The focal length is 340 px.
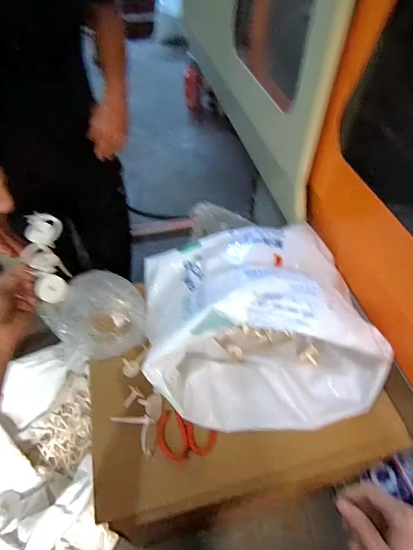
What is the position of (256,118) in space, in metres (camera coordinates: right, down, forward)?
(0.131, -0.411, 0.888)

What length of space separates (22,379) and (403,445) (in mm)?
1204

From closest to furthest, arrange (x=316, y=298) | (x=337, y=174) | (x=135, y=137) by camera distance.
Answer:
(x=316, y=298) → (x=337, y=174) → (x=135, y=137)

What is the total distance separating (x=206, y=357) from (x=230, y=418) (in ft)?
0.388

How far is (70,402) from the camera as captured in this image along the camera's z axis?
133.2 cm

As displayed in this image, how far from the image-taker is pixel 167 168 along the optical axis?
2716 millimetres

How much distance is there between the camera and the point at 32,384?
1243mm

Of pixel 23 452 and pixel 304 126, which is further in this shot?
pixel 23 452

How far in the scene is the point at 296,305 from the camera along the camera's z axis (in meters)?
0.541

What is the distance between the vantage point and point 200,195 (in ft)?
9.308

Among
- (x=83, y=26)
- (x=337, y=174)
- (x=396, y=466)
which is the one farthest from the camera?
(x=396, y=466)

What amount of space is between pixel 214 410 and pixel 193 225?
0.931 metres

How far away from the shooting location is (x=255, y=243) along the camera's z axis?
2.299 feet

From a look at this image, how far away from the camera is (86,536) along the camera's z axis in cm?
107.9

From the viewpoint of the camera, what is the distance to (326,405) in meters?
0.659

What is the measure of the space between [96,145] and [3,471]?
43.28 inches

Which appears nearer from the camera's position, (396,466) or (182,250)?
(182,250)

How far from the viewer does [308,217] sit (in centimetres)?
79.2

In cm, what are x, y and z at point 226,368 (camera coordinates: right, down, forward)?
(4.0, 18.3, 65.9)

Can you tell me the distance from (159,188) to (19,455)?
204.9 cm

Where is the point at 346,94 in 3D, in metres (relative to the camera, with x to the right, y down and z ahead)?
(0.240, -0.309, 0.578)

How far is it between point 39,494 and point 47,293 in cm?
97.6

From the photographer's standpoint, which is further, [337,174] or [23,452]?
[23,452]
